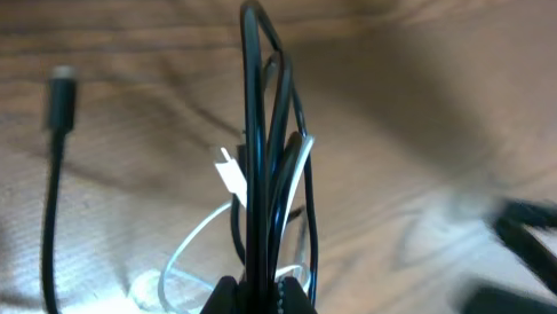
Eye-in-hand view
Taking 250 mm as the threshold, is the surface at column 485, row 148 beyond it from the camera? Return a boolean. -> true
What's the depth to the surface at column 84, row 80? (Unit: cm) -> approximately 21.3 cm
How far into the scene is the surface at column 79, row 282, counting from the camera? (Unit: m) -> approximately 0.213 m
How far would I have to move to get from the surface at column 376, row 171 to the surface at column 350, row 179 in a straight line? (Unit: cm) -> approximately 3.2 cm
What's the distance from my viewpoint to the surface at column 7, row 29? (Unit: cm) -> approximately 19.3 cm
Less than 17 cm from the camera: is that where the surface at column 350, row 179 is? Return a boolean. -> false
